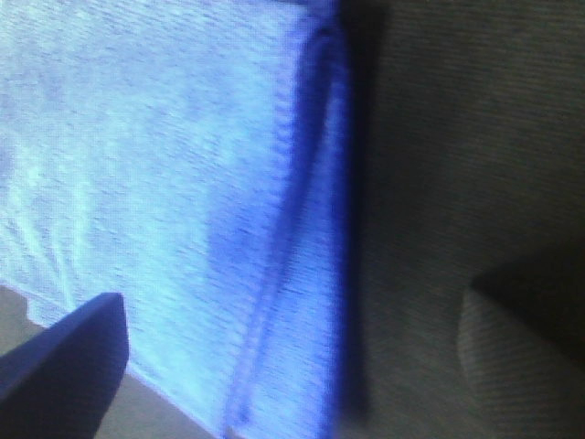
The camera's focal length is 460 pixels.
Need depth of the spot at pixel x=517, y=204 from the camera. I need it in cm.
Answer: 10.3
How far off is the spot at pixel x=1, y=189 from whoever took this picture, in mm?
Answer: 205
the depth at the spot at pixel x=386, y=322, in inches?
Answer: 5.1
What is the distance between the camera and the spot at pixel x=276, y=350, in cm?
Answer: 14.3
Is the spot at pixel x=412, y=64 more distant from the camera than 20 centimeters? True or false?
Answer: false
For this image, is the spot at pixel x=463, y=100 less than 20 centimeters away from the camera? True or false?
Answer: true
